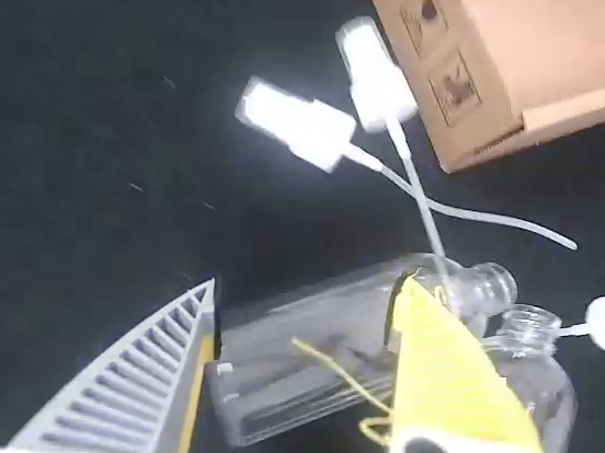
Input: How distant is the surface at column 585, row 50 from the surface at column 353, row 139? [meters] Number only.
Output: 0.144
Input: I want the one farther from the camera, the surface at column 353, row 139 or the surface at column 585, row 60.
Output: surface at column 585, row 60
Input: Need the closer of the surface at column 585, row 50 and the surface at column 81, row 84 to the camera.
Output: surface at column 81, row 84
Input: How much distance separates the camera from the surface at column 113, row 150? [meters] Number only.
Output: 0.200
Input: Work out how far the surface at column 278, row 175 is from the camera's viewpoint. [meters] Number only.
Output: 0.214
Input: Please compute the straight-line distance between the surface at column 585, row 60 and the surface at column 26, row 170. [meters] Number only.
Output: 0.275
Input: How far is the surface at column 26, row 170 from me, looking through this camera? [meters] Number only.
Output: 0.191
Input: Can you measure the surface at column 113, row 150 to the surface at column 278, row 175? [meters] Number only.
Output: 0.069
